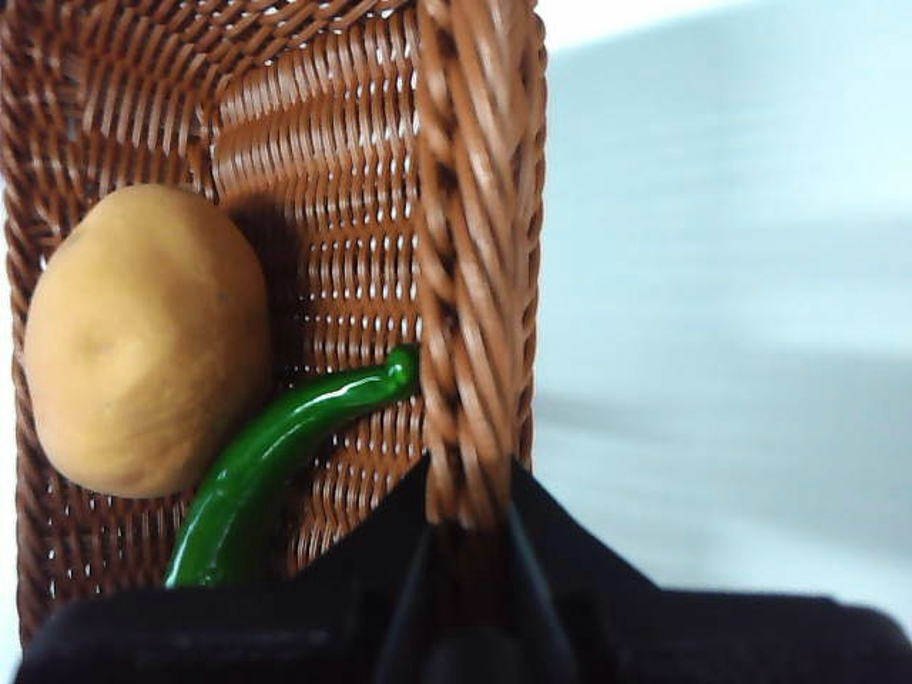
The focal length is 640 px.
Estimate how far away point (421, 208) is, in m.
0.103
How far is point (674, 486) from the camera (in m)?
0.259
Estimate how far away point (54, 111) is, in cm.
20.2
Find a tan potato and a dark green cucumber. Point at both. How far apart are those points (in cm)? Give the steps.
Tan potato: pixel (144, 342), depth ≈ 15.7 cm
Dark green cucumber: pixel (272, 455), depth ≈ 17.1 cm
Difference across the image ≈ 4.0 cm
Depth difference = 17.1 − 15.7 = 1.4 cm
Total distance = √(difference across the image² + depth difference²) = √(4.0² + 1.4²) = 4.2 cm
